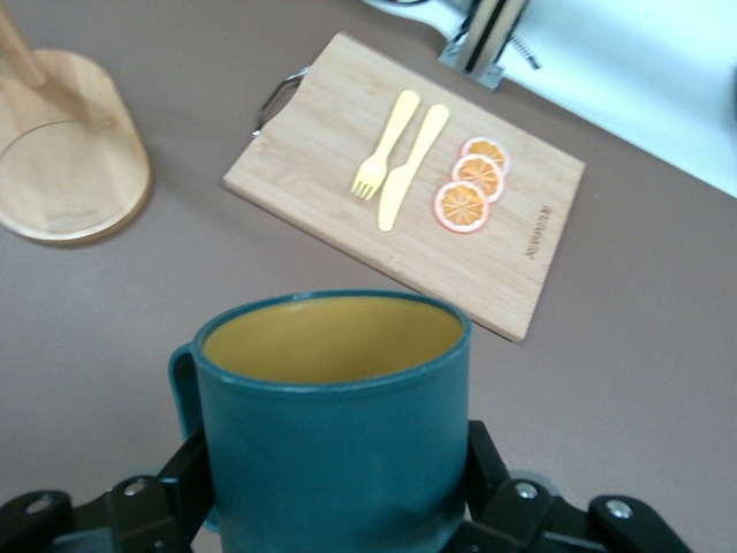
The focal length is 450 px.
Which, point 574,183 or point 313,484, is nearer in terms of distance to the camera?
point 313,484

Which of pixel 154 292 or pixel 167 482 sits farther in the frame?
pixel 154 292

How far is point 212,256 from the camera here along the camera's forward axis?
41.6cm

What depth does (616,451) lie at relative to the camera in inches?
16.55

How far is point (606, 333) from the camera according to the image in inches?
18.21

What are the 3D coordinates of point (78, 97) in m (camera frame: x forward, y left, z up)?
(0.437, 0.289, 0.182)

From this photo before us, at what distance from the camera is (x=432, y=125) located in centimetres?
48.9

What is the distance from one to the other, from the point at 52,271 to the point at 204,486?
348 millimetres

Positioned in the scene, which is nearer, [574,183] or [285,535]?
[285,535]

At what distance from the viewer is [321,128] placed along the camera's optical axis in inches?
18.42

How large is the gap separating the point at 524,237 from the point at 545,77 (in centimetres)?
26.3

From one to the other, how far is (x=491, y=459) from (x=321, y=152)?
1.277ft

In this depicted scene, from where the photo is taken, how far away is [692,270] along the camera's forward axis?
51.2cm

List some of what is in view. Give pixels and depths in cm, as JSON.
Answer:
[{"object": "cup", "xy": [334, 414], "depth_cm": 9.8}]

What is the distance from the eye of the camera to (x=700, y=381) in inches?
18.23

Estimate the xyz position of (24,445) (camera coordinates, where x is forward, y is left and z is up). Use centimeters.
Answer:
(33.7, 26.4, -12.4)

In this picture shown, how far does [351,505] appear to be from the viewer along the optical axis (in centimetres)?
10.5

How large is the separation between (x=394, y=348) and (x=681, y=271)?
495mm
